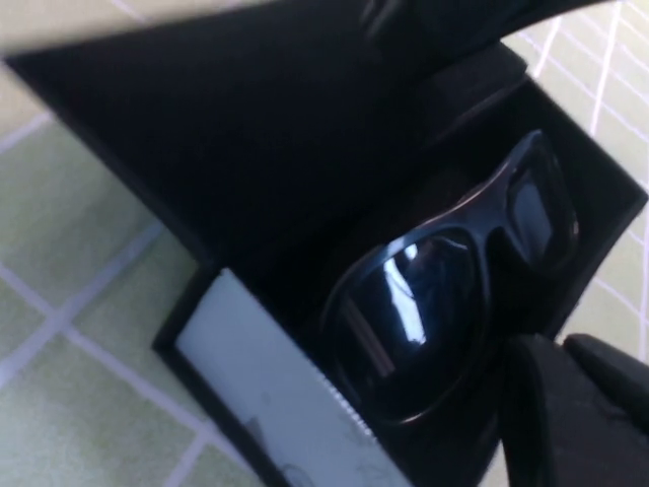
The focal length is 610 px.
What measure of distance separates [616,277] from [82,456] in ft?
0.660

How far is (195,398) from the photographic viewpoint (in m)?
0.133

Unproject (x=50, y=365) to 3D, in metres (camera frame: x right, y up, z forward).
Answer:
(-0.054, -0.023, 0.123)

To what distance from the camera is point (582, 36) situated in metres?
0.375

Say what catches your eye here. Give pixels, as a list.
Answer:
- black glasses [446,295]
- case [254,375]

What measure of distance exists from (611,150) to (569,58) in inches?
2.81

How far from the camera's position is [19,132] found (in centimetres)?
14.9

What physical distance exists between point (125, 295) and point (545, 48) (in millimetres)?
282

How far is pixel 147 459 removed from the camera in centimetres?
12.2

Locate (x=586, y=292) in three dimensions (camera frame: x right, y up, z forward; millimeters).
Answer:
(95, -15, 221)

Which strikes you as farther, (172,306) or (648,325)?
(648,325)

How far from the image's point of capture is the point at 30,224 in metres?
0.137

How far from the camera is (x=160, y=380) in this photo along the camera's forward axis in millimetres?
132

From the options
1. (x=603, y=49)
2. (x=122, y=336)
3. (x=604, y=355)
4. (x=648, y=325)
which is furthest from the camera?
(x=603, y=49)

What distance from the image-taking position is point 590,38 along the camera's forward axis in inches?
14.96

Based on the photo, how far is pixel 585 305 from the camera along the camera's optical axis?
0.216 metres

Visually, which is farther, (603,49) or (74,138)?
(603,49)

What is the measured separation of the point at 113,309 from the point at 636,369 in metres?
0.103
